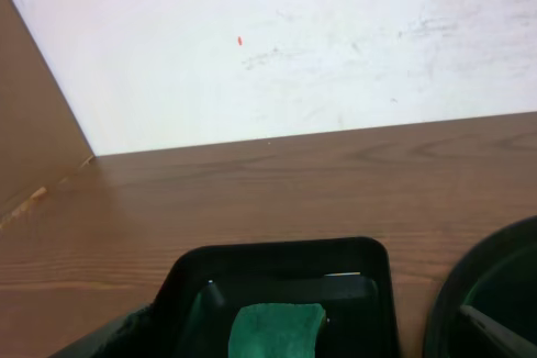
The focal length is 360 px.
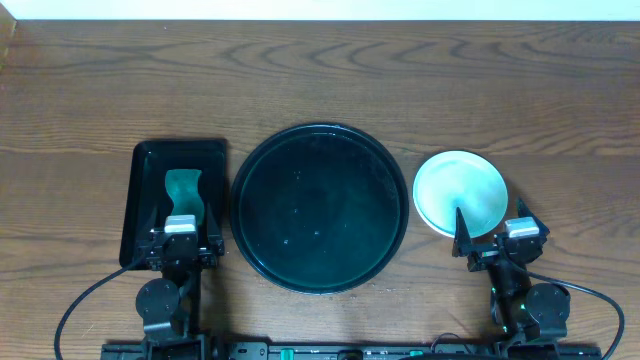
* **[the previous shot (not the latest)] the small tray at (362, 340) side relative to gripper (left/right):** right
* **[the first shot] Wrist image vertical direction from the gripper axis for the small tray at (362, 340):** down
